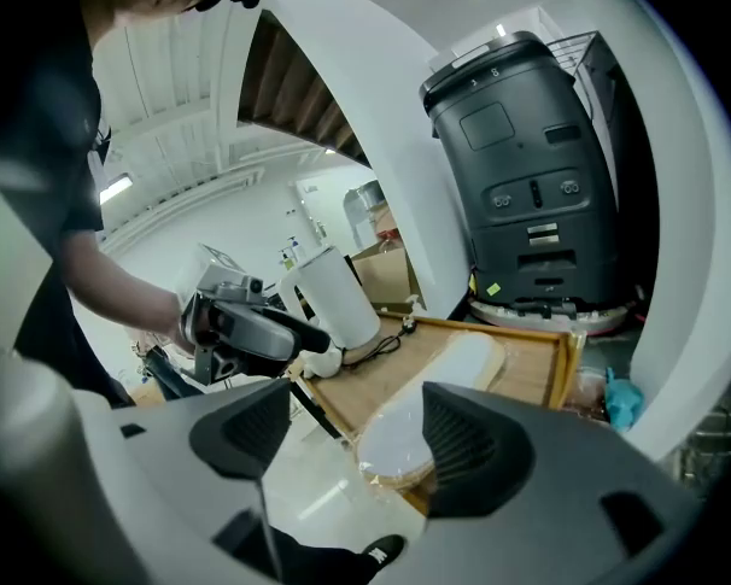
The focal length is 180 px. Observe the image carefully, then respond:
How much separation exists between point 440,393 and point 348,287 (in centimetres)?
39.1

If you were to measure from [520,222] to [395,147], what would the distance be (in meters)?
0.55

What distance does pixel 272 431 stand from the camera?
6.6 cm

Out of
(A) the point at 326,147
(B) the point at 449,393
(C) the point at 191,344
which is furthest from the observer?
(A) the point at 326,147

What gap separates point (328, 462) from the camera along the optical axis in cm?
70.6

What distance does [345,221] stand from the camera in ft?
11.47

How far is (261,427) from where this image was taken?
60mm

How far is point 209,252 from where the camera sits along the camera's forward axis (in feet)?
0.54

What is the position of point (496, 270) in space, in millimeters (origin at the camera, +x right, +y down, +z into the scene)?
(522, -87, 643)

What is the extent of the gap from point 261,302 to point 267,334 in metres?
0.10

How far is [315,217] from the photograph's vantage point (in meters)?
3.20

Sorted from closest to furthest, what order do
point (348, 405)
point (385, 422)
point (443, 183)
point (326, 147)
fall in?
point (385, 422) → point (348, 405) → point (443, 183) → point (326, 147)

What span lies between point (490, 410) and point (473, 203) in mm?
766

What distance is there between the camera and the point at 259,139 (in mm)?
1875

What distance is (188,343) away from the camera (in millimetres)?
152

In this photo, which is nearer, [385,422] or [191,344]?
[191,344]

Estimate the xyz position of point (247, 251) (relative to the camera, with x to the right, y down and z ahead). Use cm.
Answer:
(-190.8, -67.9, 261.0)

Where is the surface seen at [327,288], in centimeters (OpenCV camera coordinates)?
(-8.9, -0.9, 42.1)

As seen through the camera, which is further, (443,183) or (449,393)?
(443,183)

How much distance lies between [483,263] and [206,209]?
11.820 feet

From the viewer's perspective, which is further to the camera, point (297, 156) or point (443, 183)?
point (297, 156)

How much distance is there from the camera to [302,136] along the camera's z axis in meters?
1.77

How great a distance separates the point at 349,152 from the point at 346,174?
4.972ft
